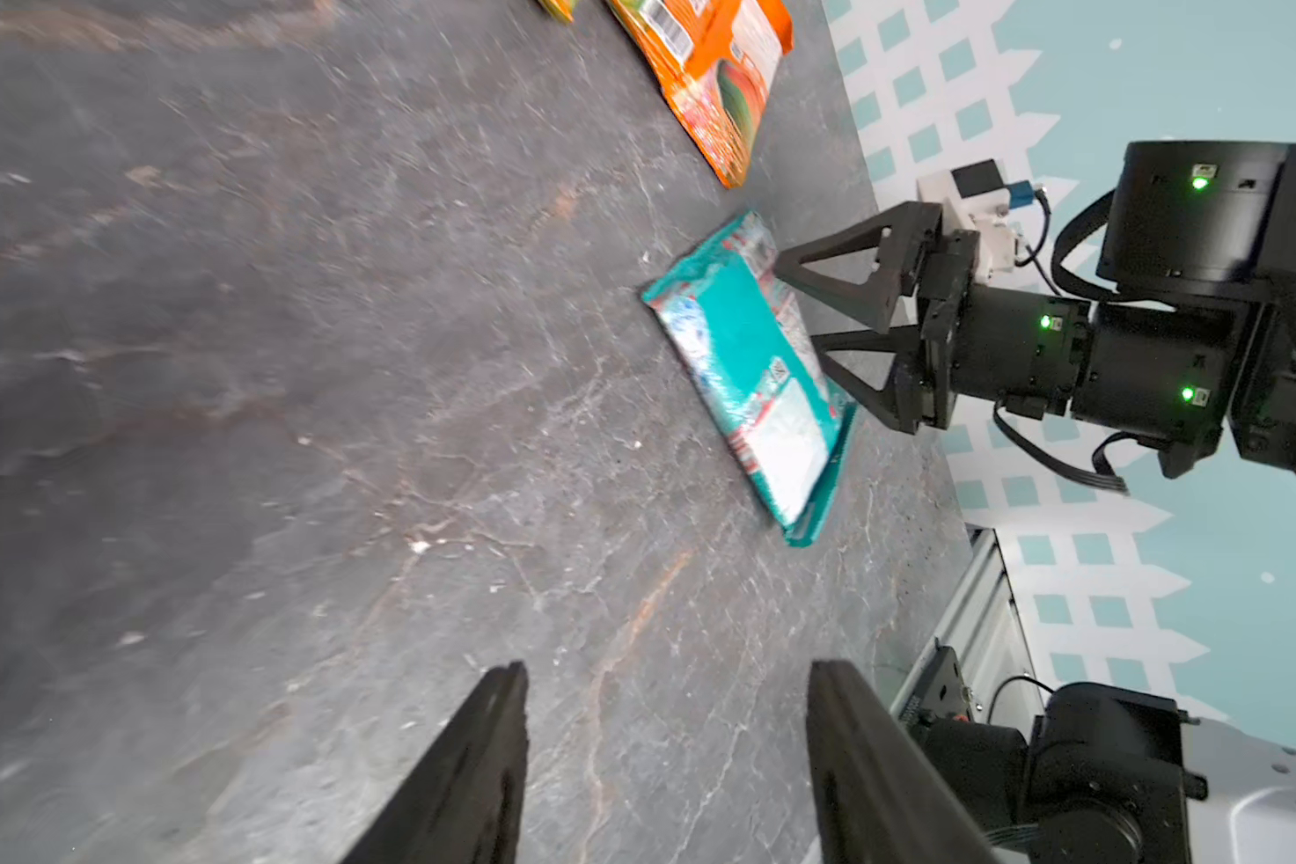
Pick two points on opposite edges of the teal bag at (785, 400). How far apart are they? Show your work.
Real span ~ 16.8 cm
Opposite edges: (696, 249), (836, 486)
Apparent span = sqrt((836 - 696)**2 + (486 - 249)**2) = 275 px
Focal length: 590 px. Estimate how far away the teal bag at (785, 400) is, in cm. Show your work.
Depth = focal length * real span / apparent span = 590 * 16.8 / 275 = 36.0 cm
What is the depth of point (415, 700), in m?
0.185
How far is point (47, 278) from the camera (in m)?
0.145
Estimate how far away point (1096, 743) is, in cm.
32.4
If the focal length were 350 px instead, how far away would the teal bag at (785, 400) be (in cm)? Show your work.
Depth = focal length * real span / apparent span = 350 * 16.8 / 275 = 21.4 cm
